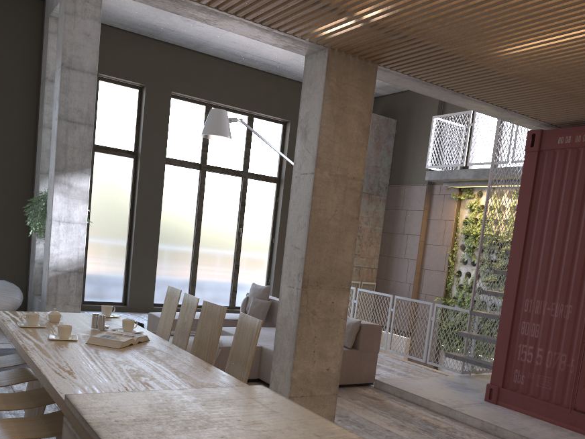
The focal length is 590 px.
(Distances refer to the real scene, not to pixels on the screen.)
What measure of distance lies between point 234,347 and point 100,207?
8.09m

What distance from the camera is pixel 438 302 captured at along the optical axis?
454 inches

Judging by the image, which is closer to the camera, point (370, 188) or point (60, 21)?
point (60, 21)

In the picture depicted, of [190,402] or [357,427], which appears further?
[357,427]

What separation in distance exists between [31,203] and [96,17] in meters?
2.88

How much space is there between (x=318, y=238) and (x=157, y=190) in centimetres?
721

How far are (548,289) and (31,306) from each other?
7830 mm

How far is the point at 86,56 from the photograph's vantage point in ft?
29.2

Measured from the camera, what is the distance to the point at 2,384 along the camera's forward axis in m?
3.79

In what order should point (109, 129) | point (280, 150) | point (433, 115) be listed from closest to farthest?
point (109, 129) < point (433, 115) < point (280, 150)

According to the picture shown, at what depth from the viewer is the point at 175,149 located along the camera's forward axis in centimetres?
1198

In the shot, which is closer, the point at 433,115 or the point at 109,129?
the point at 109,129

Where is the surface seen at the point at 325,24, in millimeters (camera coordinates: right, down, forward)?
(238, -1377, 4482)

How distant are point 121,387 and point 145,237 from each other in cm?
885

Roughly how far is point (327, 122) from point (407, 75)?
99 centimetres

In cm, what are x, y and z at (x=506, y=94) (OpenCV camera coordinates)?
(198, -114, 570)

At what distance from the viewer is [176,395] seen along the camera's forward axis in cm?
268

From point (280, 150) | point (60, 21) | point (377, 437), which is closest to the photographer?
point (377, 437)

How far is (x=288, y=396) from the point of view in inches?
192

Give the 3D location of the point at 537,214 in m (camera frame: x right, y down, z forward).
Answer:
(2.68, -0.05, 6.53)

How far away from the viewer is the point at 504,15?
4012 mm

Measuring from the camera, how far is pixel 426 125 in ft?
40.5

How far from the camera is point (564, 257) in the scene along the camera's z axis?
20.2ft
